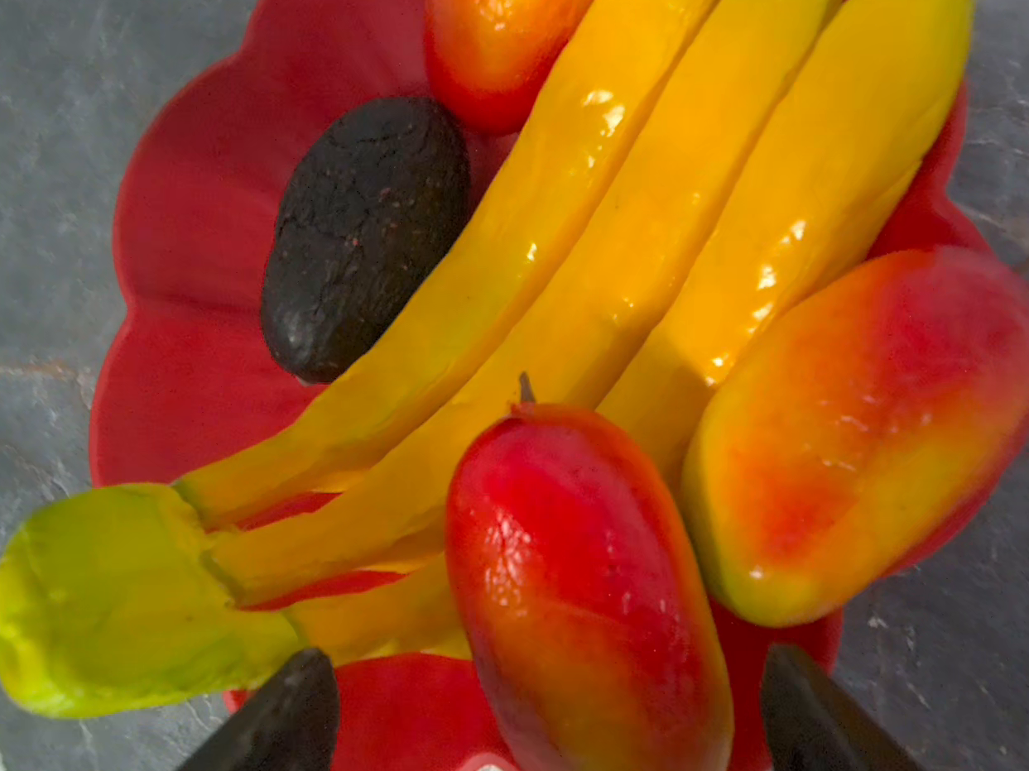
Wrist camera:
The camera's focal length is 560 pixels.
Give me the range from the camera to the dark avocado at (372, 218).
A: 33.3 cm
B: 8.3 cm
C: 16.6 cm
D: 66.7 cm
C
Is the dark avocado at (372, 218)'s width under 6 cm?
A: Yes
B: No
A
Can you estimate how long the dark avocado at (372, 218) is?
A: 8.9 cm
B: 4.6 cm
A
